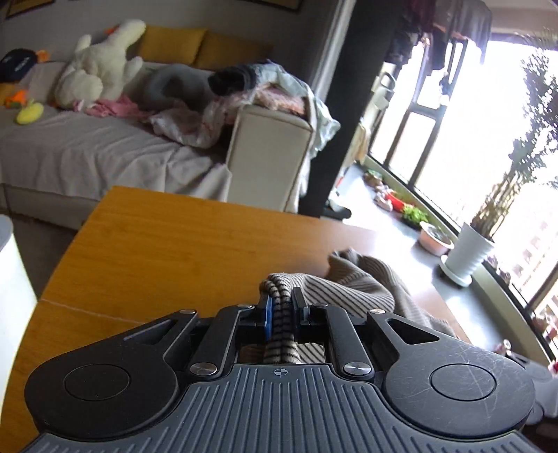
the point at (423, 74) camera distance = 2525 mm.
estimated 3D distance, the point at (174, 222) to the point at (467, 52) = 3335 mm.
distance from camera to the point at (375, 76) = 1149 mm.
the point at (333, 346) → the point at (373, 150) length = 4203 mm.
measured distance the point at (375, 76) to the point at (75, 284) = 1481 mm.
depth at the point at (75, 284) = 215 mm.
